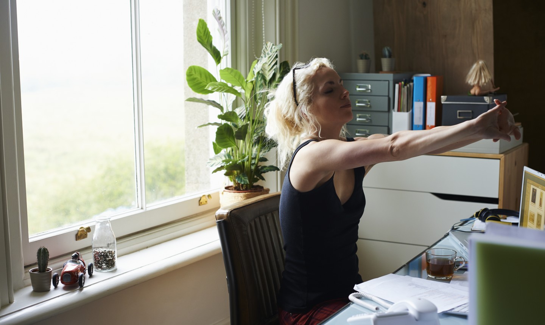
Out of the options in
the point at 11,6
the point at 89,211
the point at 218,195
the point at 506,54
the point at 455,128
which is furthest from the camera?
the point at 506,54

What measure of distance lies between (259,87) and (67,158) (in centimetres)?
86

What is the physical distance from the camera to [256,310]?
142cm

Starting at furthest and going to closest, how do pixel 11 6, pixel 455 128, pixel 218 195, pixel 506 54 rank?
pixel 506 54, pixel 218 195, pixel 11 6, pixel 455 128

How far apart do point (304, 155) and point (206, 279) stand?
100 centimetres

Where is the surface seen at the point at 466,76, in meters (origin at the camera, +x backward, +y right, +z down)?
(-2.82, 1.09, -0.49)

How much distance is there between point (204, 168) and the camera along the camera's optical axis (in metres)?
2.48

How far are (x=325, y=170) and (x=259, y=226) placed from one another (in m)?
0.27

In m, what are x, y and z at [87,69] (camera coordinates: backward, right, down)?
(-1.92, -0.71, -0.36)

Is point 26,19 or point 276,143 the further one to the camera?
point 276,143

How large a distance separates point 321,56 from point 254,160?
0.89m

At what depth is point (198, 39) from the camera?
6.98ft

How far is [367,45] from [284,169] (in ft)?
3.83

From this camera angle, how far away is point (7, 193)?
158 centimetres

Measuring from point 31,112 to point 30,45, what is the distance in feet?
0.75

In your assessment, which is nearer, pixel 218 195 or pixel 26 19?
pixel 26 19

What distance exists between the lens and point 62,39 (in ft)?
5.98

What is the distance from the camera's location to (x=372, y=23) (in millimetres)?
3357

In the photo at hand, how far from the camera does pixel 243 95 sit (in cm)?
255

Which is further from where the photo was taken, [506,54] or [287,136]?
[506,54]

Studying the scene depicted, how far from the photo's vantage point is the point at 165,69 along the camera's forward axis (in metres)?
2.24

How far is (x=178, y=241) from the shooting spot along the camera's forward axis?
87.4 inches

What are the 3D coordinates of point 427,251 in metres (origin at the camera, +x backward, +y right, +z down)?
(-1.35, 0.42, 0.24)
